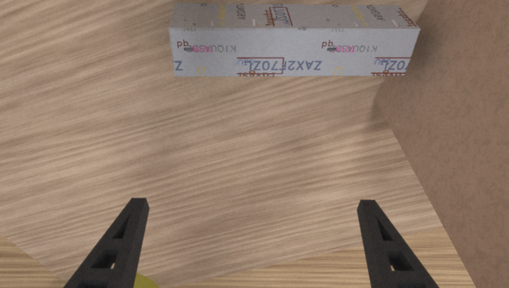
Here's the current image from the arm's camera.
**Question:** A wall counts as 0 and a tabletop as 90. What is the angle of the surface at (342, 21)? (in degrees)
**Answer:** around 0°

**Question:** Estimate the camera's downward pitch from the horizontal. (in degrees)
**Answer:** around 48°

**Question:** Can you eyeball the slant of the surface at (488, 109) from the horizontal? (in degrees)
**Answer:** around 90°

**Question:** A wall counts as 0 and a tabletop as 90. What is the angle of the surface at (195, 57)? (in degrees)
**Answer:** around 90°

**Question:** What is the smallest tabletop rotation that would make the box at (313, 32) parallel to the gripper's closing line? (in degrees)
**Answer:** around 1°

